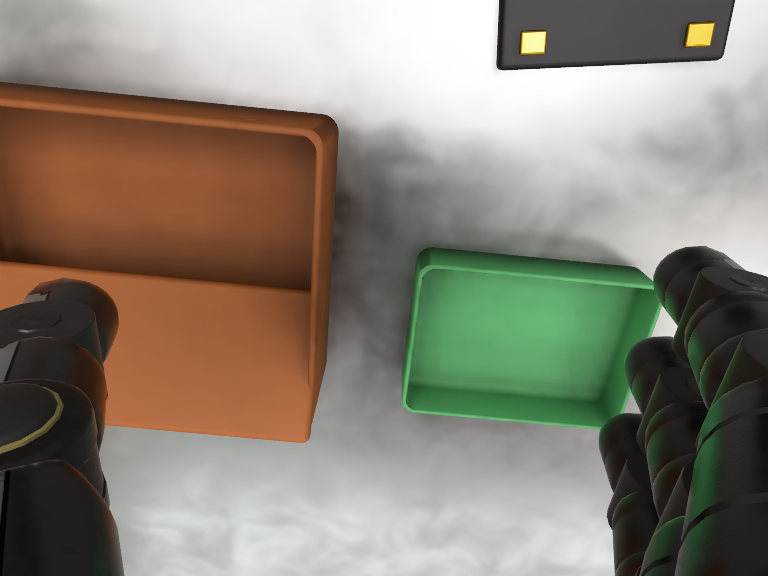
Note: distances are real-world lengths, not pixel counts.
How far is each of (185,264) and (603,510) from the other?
38.7 centimetres

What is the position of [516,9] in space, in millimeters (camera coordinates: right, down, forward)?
(69, -145, 261)

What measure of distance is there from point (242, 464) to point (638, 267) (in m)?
0.335

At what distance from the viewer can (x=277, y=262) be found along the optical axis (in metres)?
0.333

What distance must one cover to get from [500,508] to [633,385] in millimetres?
316

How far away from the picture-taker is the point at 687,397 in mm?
127

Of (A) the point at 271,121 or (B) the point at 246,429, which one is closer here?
(A) the point at 271,121

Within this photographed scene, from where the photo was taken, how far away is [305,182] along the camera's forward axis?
0.310 metres

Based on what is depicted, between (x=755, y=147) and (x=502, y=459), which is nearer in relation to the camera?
(x=755, y=147)

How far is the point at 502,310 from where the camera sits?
344mm

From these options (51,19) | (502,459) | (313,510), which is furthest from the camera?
(313,510)

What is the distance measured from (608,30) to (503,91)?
6.0cm

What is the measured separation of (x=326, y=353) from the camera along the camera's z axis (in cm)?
35.5

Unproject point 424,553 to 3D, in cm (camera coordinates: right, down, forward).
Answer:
(3.6, 23.8, 45.0)

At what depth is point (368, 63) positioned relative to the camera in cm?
28.5

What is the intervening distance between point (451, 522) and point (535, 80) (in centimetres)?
35.4

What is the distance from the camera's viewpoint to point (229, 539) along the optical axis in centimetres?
44.9

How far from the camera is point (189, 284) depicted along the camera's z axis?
29.7cm

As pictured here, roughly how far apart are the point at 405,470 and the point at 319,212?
251 mm

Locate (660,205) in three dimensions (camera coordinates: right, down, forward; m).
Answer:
(0.173, -0.052, 0.314)

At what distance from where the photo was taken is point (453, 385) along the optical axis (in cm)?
36.9

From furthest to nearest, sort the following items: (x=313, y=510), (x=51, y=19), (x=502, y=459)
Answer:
(x=313, y=510) → (x=502, y=459) → (x=51, y=19)

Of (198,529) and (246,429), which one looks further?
(198,529)
